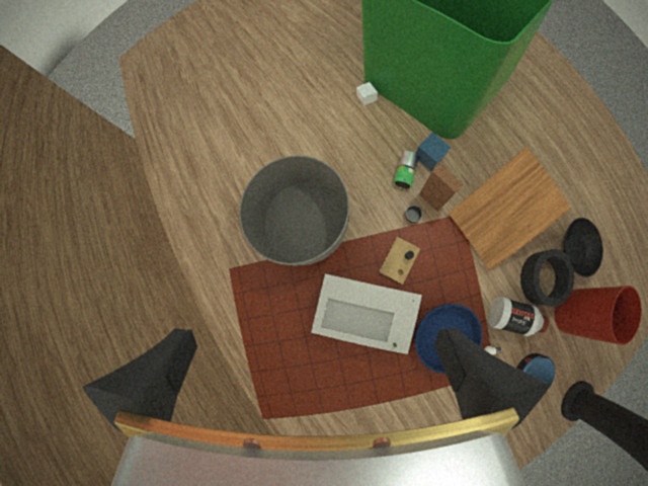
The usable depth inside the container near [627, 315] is 15.8 centimeters.
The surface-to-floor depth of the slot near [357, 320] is 0.7 centimeters.
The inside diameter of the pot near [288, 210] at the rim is 16.3 centimeters.
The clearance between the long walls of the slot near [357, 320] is 4.7 centimeters.
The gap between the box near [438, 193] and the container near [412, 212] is 2.2 centimeters.
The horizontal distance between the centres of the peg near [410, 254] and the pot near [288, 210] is 19.1 centimeters.
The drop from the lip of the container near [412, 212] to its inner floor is 1.5 centimeters.
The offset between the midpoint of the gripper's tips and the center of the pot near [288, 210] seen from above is 15.9 centimeters.
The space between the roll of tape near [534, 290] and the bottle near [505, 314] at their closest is 1.0 centimeters.
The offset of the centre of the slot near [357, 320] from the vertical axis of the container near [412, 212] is 20.0 centimeters.
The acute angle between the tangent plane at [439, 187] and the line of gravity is 0°.
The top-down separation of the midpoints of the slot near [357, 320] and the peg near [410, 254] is 13.4 centimeters.
